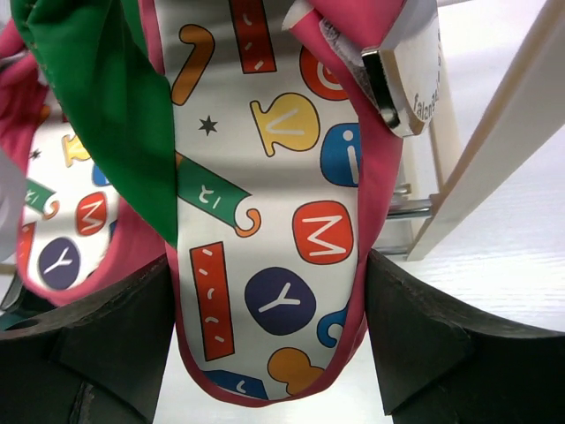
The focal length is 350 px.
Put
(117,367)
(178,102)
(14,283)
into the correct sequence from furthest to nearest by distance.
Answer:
(14,283) > (178,102) > (117,367)

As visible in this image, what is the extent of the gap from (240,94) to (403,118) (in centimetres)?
5.0

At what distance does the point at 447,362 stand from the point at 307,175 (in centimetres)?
6.5

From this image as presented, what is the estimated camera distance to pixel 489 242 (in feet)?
1.07

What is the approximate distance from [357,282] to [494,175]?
5.5 cm

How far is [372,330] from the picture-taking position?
0.13m

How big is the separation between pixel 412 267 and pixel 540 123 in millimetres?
283

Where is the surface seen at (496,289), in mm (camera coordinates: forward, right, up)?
(315, 194, -68)

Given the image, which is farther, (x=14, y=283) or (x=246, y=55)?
(x=14, y=283)

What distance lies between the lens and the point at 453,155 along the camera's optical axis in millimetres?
165

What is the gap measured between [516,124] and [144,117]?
0.310 ft

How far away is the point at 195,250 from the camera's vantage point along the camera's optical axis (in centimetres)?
11.7

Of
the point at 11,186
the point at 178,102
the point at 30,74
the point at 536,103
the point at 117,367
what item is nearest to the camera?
the point at 536,103

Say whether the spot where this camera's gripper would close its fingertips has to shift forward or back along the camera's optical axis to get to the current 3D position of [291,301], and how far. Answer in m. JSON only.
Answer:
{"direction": "back", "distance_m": 0.030}

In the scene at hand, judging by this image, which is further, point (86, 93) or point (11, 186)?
point (11, 186)

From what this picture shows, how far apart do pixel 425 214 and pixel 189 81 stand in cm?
12.0

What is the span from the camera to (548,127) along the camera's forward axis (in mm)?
75

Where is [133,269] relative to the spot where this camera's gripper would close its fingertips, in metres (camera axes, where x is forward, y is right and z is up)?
(0.021, -0.069, -0.008)

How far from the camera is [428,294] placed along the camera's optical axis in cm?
9.4

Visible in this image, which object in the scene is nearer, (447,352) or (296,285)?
(447,352)

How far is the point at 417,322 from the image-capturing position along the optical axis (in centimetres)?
8.4

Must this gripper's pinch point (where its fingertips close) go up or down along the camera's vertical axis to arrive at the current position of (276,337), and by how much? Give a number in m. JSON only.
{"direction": "down", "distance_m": 0.024}

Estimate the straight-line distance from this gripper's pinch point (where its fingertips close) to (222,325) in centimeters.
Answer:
3.7

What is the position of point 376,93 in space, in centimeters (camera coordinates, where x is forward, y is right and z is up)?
(8.3, 2.2, 2.9)

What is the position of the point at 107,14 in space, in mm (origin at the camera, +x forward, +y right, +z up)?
(78, -40, 45)

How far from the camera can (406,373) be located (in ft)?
0.30

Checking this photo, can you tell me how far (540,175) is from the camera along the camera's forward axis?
32.7 centimetres
